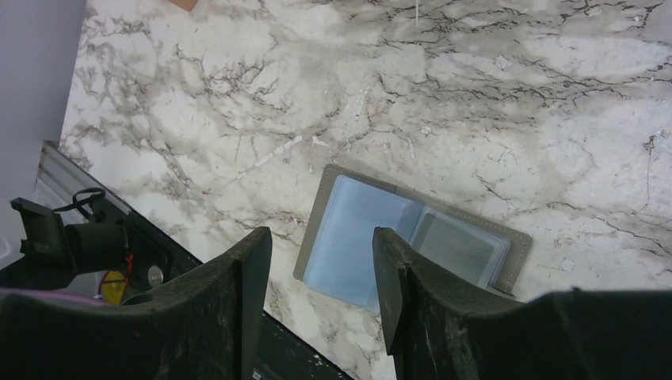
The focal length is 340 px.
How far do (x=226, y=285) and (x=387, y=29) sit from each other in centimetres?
25.7

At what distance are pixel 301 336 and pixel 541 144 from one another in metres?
0.26

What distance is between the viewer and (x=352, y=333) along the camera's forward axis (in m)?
0.29

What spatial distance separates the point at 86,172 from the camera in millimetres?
522

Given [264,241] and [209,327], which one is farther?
[264,241]

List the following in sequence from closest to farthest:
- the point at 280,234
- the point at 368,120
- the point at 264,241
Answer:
the point at 264,241
the point at 368,120
the point at 280,234

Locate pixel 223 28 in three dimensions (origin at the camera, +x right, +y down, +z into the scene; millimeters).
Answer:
(-126, -179, 373)

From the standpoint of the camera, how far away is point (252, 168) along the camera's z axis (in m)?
0.35

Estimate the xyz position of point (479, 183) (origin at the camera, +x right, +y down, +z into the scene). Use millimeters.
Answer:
(99, -6, 243)

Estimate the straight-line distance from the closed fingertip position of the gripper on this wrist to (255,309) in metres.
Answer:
0.04

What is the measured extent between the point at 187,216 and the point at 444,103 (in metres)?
0.31

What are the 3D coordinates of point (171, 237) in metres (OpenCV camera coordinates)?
(-0.204, 0.055, 0.416)

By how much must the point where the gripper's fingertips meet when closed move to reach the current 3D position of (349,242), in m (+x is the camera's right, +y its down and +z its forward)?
(0.015, 0.020, 0.113)

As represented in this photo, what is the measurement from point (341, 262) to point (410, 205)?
0.07 m

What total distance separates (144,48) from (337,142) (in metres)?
0.33

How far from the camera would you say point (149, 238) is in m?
0.43

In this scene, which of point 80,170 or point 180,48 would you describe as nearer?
point 180,48

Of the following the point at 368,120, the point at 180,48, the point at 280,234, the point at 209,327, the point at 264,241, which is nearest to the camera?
the point at 209,327

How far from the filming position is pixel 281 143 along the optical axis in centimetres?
33.1

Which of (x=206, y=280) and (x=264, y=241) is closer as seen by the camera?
(x=206, y=280)

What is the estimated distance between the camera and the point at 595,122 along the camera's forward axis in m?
0.21

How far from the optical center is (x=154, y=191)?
43.3cm

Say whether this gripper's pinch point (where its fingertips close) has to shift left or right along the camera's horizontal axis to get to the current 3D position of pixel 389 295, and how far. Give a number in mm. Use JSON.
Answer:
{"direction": "right", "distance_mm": 23}

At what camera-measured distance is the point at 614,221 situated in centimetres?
20.5

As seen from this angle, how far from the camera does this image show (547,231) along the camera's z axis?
0.22 m

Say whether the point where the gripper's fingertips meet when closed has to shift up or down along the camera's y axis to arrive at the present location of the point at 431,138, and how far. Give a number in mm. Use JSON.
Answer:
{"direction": "up", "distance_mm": 59}
